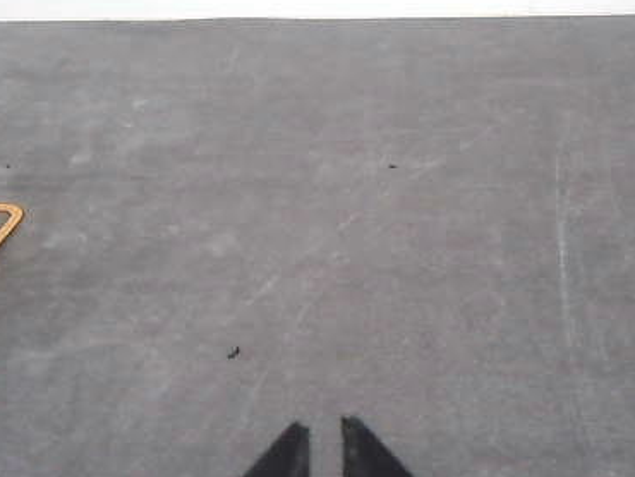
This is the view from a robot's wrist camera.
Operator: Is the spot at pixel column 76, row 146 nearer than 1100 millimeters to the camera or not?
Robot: Yes
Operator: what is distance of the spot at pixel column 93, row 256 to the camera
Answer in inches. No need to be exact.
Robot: 15
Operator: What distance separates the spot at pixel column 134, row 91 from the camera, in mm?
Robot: 555
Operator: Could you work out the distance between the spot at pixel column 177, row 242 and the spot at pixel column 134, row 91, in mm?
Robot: 209
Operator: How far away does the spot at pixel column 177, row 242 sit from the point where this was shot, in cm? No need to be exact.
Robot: 39
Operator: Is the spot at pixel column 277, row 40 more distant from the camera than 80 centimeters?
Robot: No
